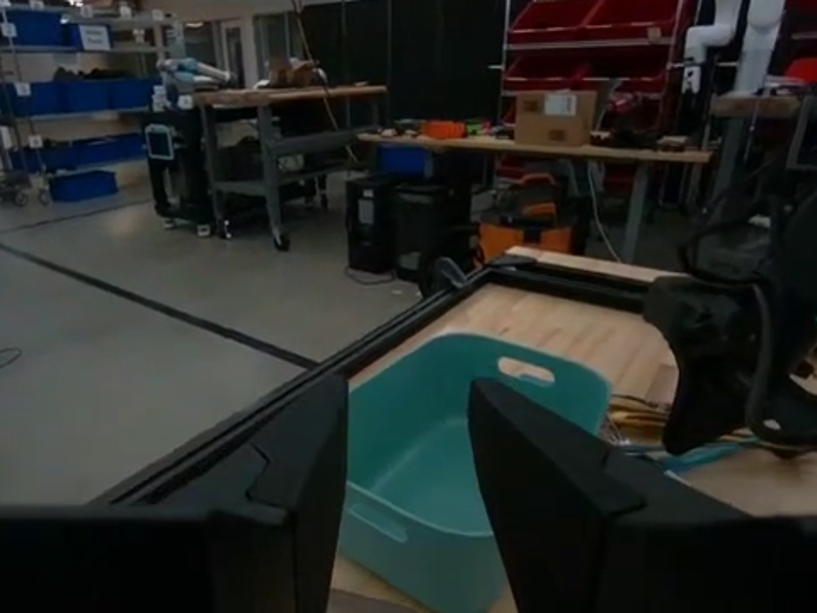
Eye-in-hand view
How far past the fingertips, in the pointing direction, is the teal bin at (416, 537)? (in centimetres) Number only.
14.5

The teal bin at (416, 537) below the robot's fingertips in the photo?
yes

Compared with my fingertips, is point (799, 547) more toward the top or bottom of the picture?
bottom

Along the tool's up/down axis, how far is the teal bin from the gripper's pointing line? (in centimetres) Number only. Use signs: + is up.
-16.4

